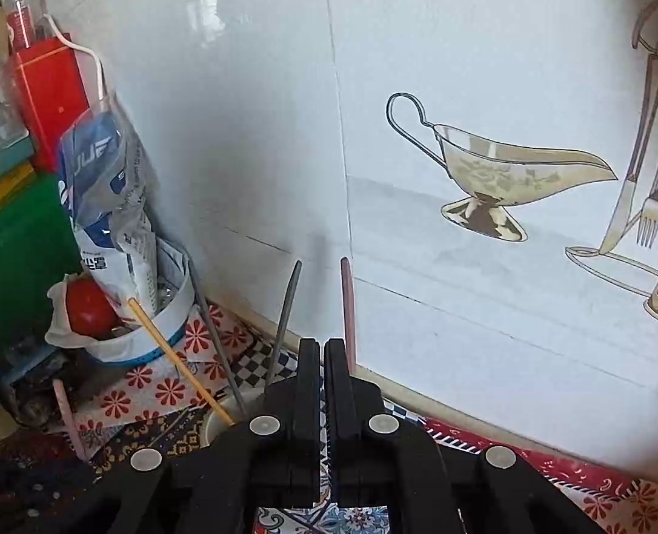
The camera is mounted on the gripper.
Q: Where along the depth axis is the spot at (x=377, y=59), counting from the camera?
A: 341 millimeters B: 186 millimeters
A: B
Q: What's the spatial distance between the tiled wall @ (x=446, y=40) and the spot at (x=311, y=108)?
A: 55 millimeters B: 29 millimeters C: 105 millimeters
A: C
Q: What's the camera's distance to the tiled wall @ (x=446, y=40)?
A: 38 millimeters B: 77 millimeters C: 157 millimeters D: 319 millimeters
A: C
Q: What distance separates the spot at (x=528, y=204) from the camera?
A: 187 millimeters B: 96 millimeters C: 26 millimeters D: 50 millimeters
A: A
Q: Answer this for the image: the spot at (x=2, y=140) closer to the camera than the spot at (x=400, y=128)?
A: No B: Yes
A: A
